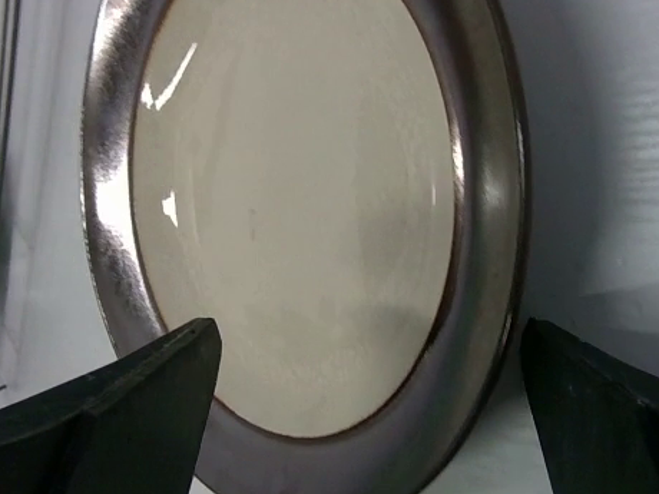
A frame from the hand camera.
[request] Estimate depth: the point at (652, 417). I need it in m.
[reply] 0.078
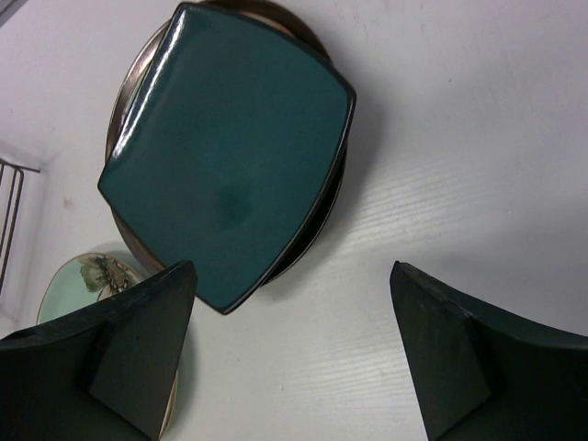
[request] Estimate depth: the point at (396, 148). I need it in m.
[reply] 0.235
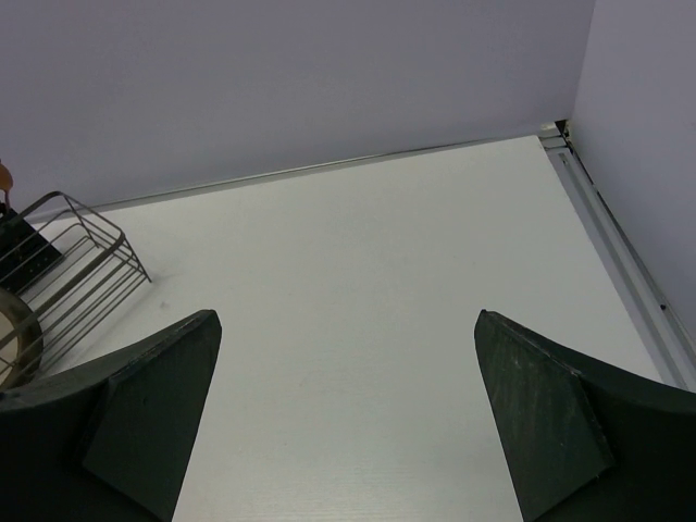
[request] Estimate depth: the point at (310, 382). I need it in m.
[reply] 0.510
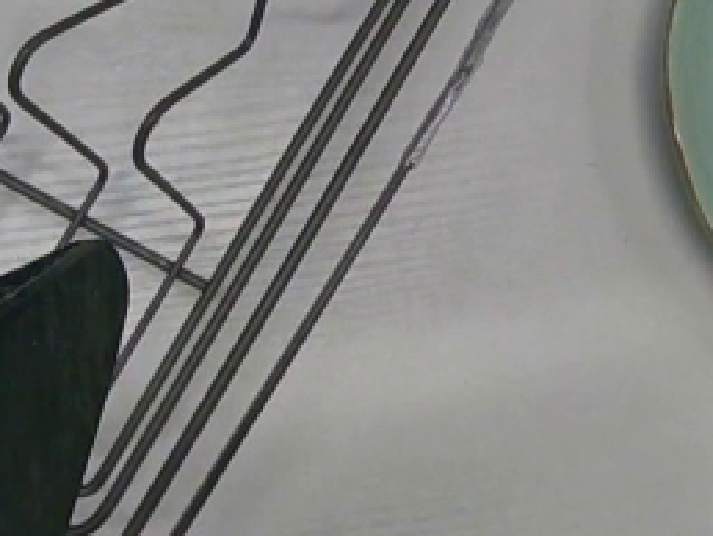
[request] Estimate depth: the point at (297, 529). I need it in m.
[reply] 0.323
